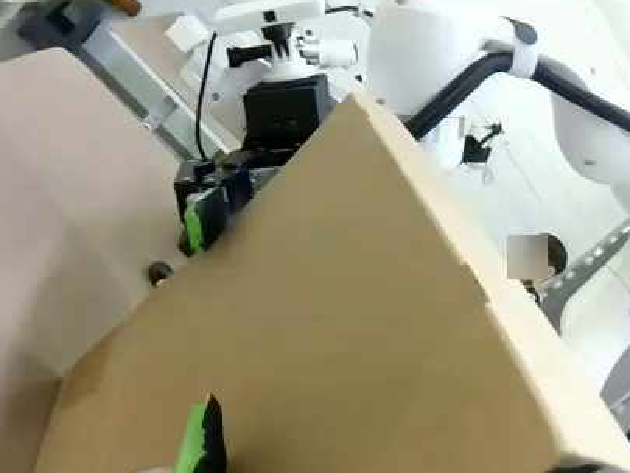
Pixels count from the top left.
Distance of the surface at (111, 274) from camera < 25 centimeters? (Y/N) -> N.
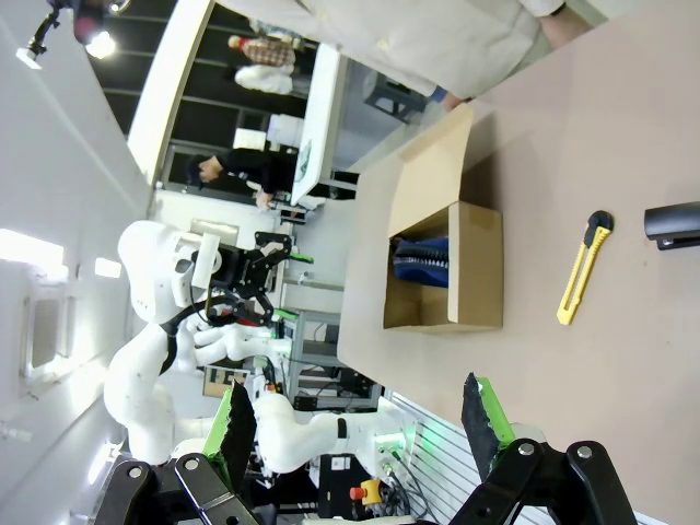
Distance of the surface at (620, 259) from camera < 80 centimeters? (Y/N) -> Y.
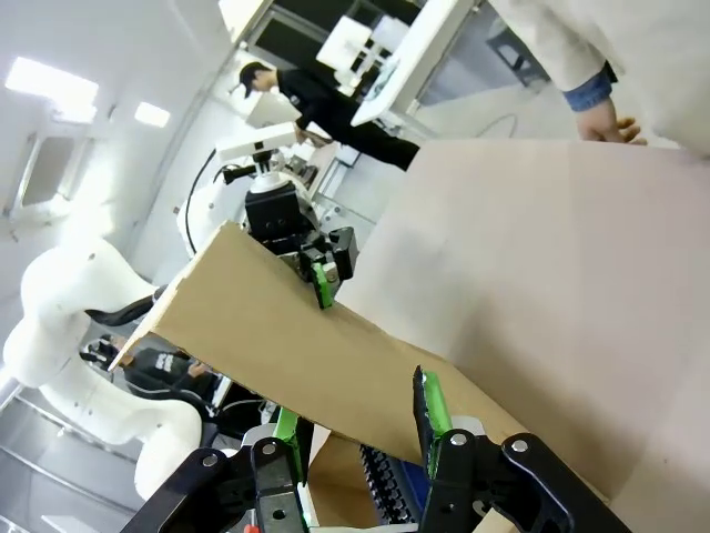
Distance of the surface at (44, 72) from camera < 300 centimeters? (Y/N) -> Y.
